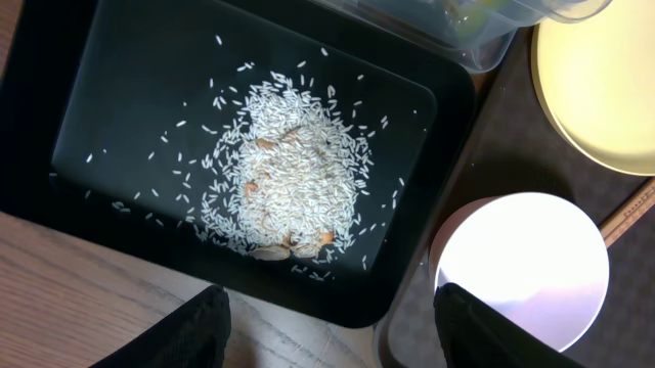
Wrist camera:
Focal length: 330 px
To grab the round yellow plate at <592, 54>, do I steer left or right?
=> right
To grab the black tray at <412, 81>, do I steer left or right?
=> right
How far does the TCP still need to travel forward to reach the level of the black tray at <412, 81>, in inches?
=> 7.1 inches
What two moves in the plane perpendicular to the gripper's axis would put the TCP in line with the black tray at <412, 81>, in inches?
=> right 2.4 inches and up 1.3 inches
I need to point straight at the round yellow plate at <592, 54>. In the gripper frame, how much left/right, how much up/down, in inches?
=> right 7.8 inches and up 2.0 inches
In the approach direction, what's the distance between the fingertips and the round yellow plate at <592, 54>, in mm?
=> 195 millimeters
